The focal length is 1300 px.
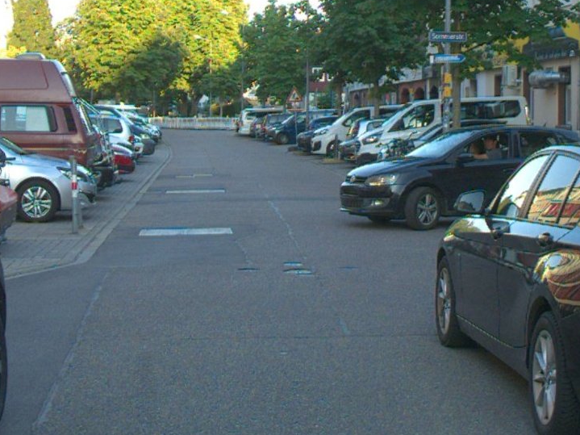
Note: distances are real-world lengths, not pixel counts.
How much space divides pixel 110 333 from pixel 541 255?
12.7 feet

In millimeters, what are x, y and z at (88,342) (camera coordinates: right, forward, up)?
(-1399, 9116, -824)

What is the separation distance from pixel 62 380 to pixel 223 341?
4.98 ft

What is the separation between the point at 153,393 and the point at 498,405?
1.94 meters

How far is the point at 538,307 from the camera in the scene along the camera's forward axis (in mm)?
6823

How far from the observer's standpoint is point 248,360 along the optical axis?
8453 mm

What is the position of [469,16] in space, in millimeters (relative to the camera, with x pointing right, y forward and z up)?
(4392, 31666, 4680)

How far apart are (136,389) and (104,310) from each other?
10.1 feet

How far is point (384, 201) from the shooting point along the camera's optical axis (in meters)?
18.3

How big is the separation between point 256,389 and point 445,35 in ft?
70.0

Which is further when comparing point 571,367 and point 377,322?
point 377,322

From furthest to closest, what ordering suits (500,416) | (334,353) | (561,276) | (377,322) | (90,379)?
(377,322) → (334,353) → (90,379) → (500,416) → (561,276)

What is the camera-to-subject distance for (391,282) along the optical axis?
1223cm

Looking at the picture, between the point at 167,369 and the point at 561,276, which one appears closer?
the point at 561,276

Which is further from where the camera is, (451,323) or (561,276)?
(451,323)

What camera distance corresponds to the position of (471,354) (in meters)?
8.76

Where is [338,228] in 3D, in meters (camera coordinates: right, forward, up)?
(0.68, 18.23, -0.14)

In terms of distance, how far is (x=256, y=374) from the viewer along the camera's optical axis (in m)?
7.94

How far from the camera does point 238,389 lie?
7516 millimetres

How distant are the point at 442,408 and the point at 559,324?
3.34 ft

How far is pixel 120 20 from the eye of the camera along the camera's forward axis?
77.4 metres

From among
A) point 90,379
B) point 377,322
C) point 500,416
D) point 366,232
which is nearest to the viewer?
point 500,416

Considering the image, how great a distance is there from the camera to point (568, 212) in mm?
6724
